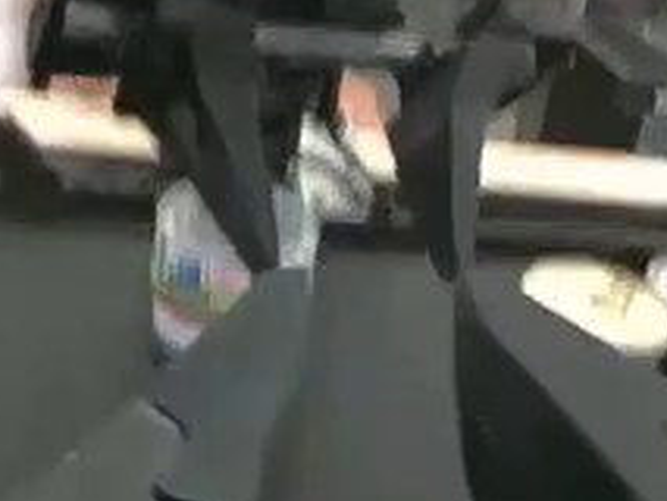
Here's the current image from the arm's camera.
(1) For the surface at 333,158 and the surface at 562,352, how much farther from the camera is the first? Report lengths in inches. No need to be exact. Don't use digits.
Solution: twenty-four inches
(2) Figure out whether the surface at 123,129 or the surface at 23,277 is nearer the camera.
Solution: the surface at 23,277
(3) Could you tell me how far apart the surface at 23,277 and the surface at 342,330 really are? Report lengths in inches. No need to be exact. Don't use digits.
Solution: seven inches
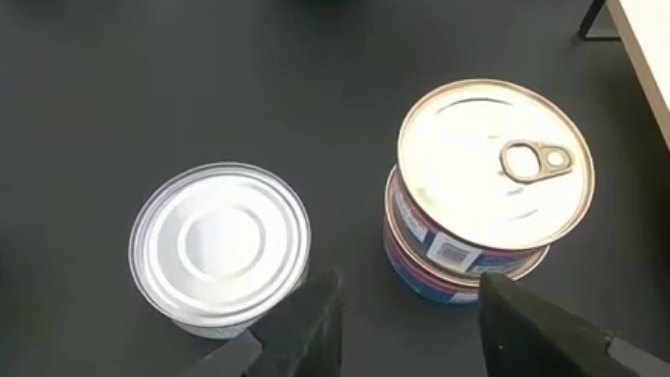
(4) Figure out whether the surface at 269,293 or the surface at 106,269 is nearer the camera.
Solution: the surface at 269,293
(5) Could you tell me how far apart the surface at 556,327 and the surface at 583,177 really are? Report lengths in inches. No need to be exact. Don't use digits.
Solution: six inches
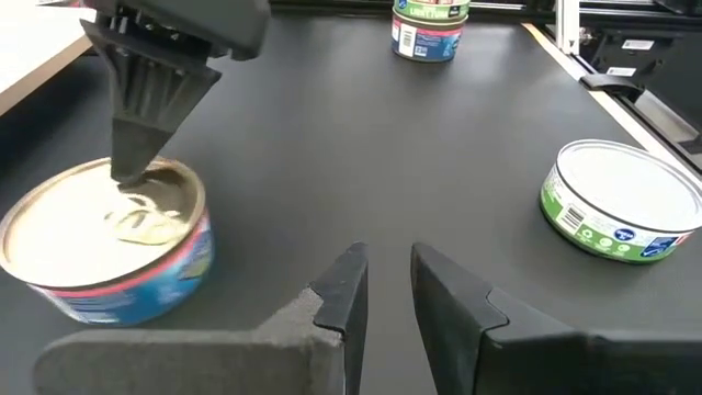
(6) Figure out whether the surface at 397,199 or the surface at 108,304 is nearer the camera.
Solution: the surface at 108,304
(7) Could you tell me how far apart the surface at 48,190 and the surface at 554,266 really are? Report lengths in inches. No need to be exact. Don't use digits.
Solution: eleven inches
